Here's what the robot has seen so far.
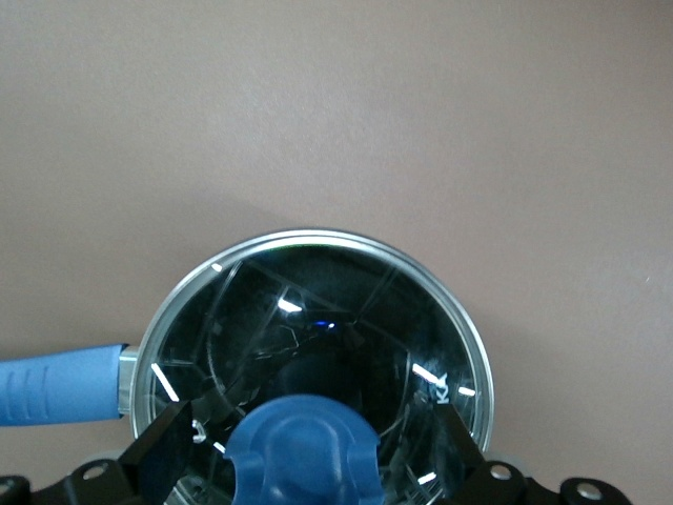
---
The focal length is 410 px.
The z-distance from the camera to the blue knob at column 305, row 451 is 14 cm.
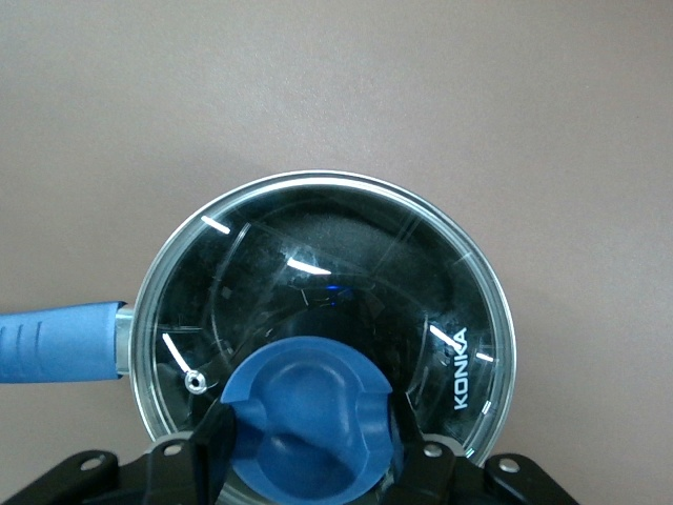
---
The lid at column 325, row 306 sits 18 cm from the camera.
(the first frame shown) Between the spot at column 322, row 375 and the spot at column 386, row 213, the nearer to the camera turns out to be the spot at column 322, row 375.
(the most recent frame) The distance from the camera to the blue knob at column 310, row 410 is 13 cm.
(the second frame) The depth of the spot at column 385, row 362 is 18 cm.
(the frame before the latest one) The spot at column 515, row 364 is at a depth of 28 cm.
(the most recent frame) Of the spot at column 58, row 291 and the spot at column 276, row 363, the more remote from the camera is the spot at column 58, row 291.
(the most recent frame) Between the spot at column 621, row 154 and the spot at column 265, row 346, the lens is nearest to the spot at column 265, row 346.
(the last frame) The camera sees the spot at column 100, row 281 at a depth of 27 cm.
